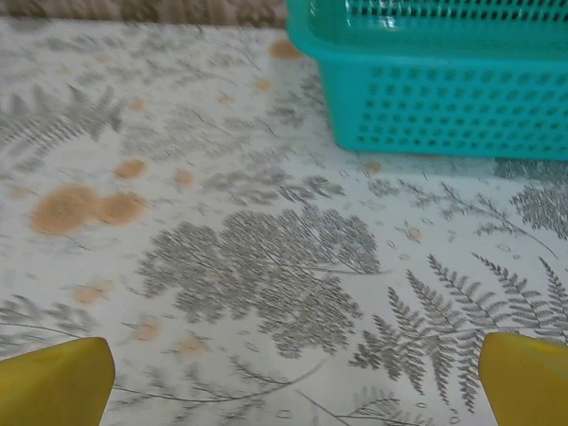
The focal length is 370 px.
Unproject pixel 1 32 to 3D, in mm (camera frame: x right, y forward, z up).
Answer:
(-323, 427, 206)

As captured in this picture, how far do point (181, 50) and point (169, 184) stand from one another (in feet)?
0.625

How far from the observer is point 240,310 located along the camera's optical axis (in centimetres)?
22.2

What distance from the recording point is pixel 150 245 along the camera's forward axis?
0.822 feet

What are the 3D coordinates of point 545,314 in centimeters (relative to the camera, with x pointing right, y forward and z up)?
(15.6, 21.4, -6.1)

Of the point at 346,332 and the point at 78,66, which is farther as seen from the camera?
the point at 78,66

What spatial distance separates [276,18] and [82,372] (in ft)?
1.451

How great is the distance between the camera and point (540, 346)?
0.080 m

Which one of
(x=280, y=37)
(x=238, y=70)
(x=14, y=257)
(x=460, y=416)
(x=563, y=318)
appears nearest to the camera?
(x=460, y=416)

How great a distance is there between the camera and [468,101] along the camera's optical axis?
0.230m

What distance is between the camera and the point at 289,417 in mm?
187

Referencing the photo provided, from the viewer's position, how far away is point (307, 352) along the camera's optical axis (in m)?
0.206

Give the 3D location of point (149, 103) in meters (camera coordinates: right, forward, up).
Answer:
(-0.124, 0.342, 0.101)

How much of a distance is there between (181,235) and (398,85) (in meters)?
0.171

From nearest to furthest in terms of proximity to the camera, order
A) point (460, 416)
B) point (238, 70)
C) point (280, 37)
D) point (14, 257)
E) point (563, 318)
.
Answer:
point (460, 416) < point (563, 318) < point (14, 257) < point (238, 70) < point (280, 37)

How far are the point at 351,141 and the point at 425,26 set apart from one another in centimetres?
21.4

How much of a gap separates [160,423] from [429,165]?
250 millimetres

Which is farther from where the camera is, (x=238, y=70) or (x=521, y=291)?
(x=238, y=70)

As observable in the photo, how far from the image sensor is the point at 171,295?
22.9cm

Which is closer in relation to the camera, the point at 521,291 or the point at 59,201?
the point at 521,291

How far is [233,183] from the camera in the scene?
0.926 ft

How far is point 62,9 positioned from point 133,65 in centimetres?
16.2

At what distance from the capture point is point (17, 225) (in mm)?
263
